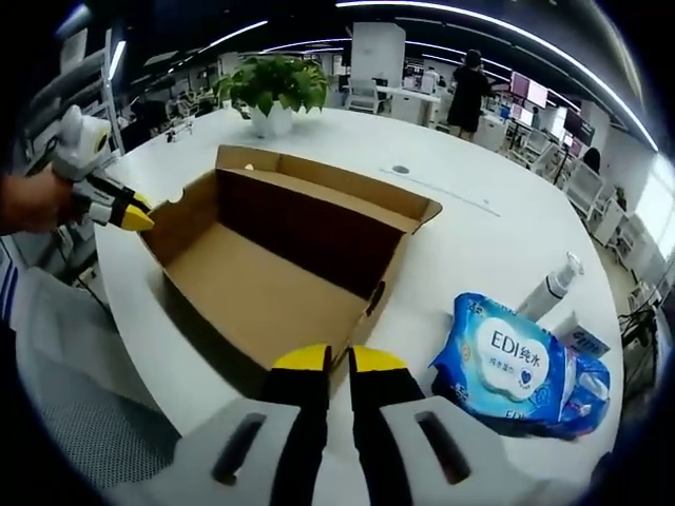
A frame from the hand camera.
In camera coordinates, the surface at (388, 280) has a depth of 7 inches.
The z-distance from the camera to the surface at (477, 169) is 22 inches.
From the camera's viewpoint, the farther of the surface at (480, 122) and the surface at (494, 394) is the surface at (480, 122).
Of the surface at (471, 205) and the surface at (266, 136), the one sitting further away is the surface at (266, 136).
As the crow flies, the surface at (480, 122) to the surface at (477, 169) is 97 inches.
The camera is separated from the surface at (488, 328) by 7 inches.
